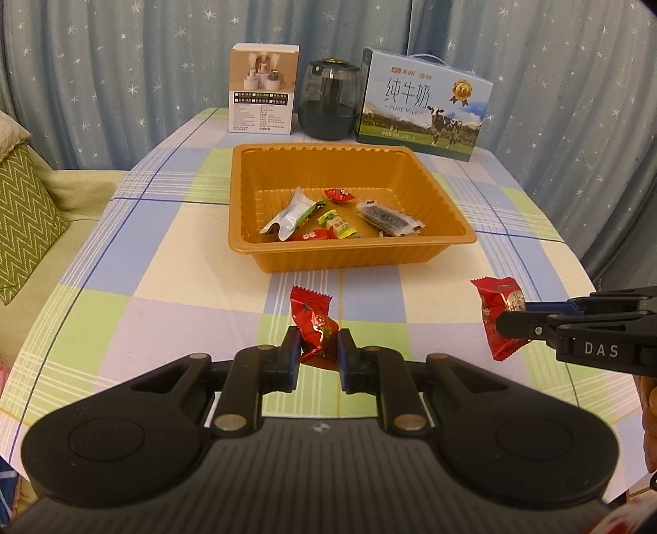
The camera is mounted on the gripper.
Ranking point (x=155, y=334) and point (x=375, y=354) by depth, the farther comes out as point (x=155, y=334).
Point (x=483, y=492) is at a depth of 36 mm.
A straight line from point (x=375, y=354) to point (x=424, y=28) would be 865 mm long.
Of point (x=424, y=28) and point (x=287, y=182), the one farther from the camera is point (x=424, y=28).
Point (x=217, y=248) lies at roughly 351 mm from the camera.
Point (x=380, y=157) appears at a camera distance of 446 mm.
